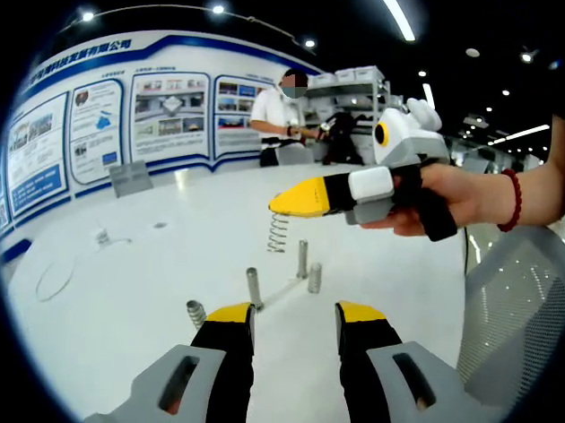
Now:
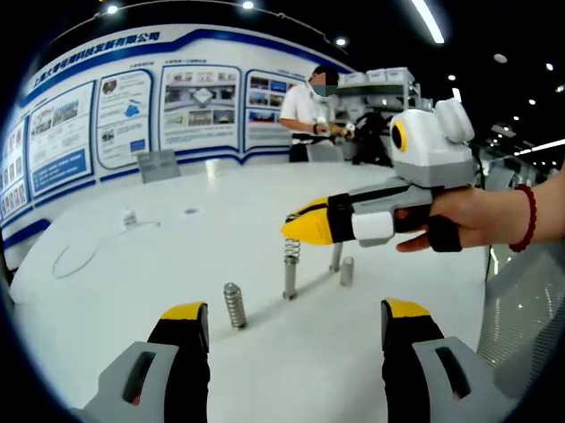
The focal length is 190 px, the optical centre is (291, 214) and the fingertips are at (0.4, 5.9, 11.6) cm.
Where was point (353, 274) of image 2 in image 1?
[322, 280]
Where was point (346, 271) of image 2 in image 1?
[315, 278]
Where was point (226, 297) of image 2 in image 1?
[190, 315]
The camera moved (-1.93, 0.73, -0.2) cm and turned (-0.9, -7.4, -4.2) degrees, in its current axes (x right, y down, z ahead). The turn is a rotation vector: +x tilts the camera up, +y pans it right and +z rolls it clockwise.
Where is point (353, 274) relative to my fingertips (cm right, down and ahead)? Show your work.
Same point in image 1: (322, 280)
Lens distortion: too large to triangulate
Depth by eye ≈ 25.3 cm
Right of the camera ≈ 9.0 cm
Down from the camera ≈ 8.6 cm
Offset = (right, down, depth) - fingertips = (9.0, 8.6, 25.3) - (0.4, 5.9, 11.6) = (8.6, 2.7, 13.7) cm
Would the fingertips close on that exact spot? no
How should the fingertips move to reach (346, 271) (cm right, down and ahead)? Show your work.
Same point in image 1: (315, 278)
Lens distortion: too large to triangulate
Depth by eye ≈ 24.4 cm
Right of the camera ≈ 7.6 cm
Down from the camera ≈ 7.9 cm
Offset = (right, down, depth) - fingertips = (7.6, 7.9, 24.4) - (0.4, 5.9, 11.6) = (7.2, 2.0, 12.8) cm
Would the fingertips close on that exact spot? no
